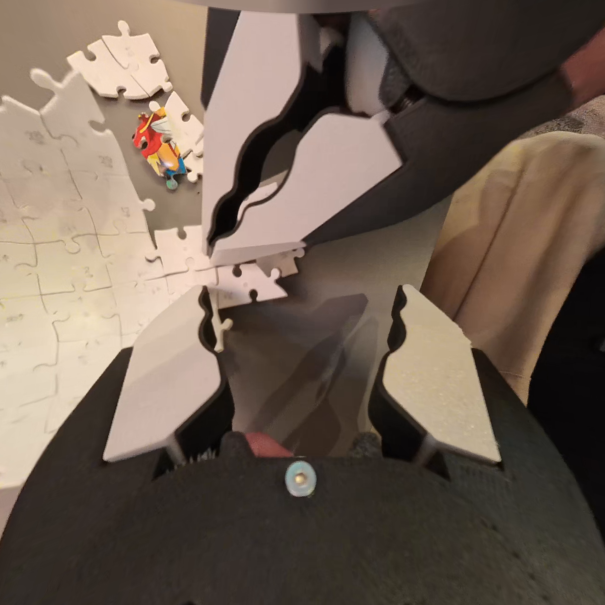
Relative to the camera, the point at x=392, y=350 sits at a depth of ten centimetres.
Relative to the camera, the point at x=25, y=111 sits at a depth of nine centimetres.
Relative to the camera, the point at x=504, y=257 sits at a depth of eighteen centimetres.
